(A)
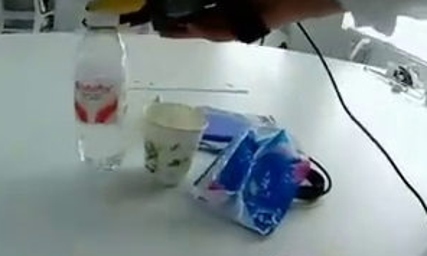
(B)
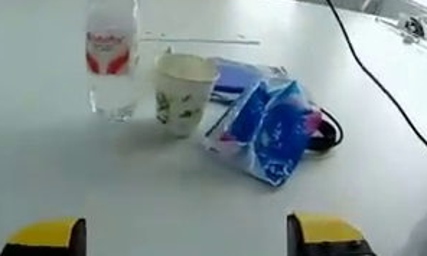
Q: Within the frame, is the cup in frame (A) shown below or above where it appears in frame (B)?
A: below
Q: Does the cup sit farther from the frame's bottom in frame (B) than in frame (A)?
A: yes
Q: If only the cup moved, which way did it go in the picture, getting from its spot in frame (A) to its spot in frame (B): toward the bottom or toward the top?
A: toward the top
